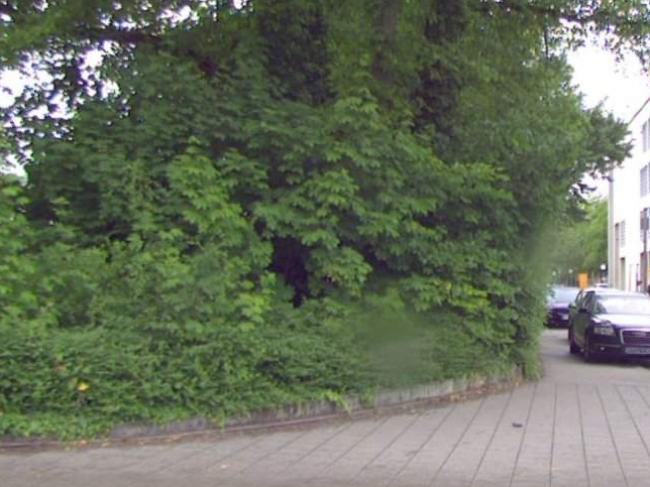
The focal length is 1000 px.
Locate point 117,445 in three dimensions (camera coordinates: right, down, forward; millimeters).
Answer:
(-1812, 1712, 8913)

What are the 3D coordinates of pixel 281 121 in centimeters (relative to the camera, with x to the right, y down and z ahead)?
(-51, -140, 1217)

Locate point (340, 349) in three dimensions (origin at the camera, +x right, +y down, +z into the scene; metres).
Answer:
(0.18, 1.13, 11.14)

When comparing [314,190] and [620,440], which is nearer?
[620,440]

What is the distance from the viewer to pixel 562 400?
12.4 m

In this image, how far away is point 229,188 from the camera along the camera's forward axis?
38.3 feet

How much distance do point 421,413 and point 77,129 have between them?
5613 mm

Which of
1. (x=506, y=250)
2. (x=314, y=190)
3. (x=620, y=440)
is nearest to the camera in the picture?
(x=620, y=440)

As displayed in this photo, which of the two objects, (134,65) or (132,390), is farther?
(134,65)

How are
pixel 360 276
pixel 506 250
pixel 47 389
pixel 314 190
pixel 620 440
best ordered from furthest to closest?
pixel 506 250
pixel 360 276
pixel 314 190
pixel 620 440
pixel 47 389

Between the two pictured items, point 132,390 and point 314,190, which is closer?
point 132,390

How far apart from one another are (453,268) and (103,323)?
4.88m

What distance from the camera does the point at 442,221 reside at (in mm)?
14626

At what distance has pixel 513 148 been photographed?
15061 mm

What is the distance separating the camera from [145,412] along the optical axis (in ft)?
30.5

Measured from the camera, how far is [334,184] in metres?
11.4

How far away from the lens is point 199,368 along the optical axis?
9720 mm

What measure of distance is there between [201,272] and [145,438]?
1.82 metres

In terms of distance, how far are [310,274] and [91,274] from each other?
2.53 m

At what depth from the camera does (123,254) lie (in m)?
12.8

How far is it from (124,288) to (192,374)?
1.54 metres

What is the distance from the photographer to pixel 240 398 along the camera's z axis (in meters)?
9.91

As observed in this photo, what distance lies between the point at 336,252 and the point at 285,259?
2811mm
